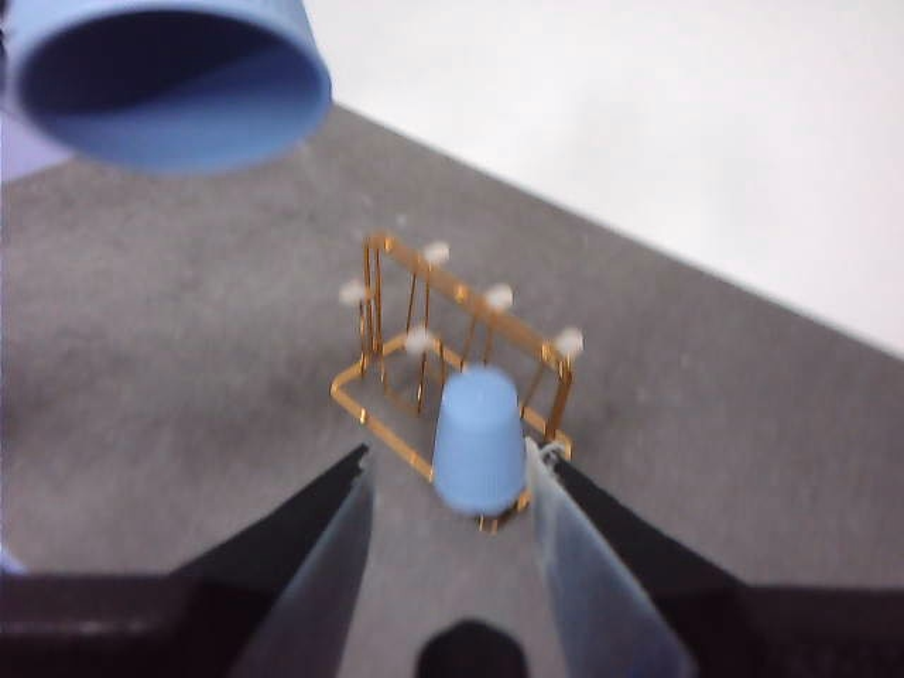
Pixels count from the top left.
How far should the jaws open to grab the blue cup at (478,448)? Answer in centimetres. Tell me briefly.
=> From the image, the width of the blue cup at (478,448) is estimated at 7.0 cm.
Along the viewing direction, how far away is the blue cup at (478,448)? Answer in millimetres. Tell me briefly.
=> The blue cup at (478,448) appears at a camera distance of 462 mm.
